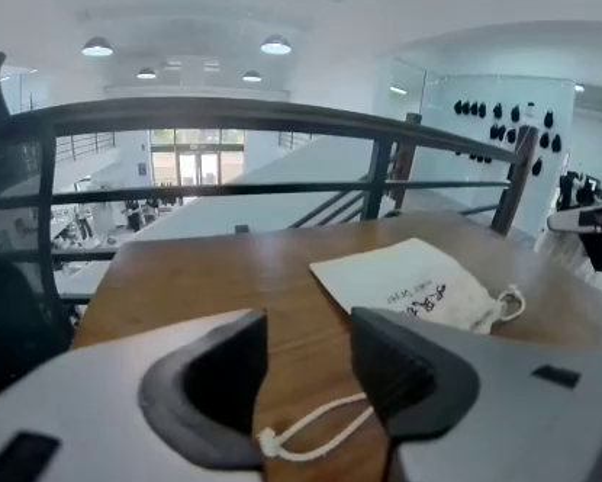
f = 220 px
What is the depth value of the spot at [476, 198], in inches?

It's 121.0 inches away.

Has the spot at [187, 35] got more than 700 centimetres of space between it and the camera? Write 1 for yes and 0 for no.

0

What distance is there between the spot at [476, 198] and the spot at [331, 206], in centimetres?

About 274.7 centimetres apart.

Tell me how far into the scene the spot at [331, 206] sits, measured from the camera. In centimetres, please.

Its depth is about 244.0 centimetres.

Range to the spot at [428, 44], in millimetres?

It's 1710 millimetres away.

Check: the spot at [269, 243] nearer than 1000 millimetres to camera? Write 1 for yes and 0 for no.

1

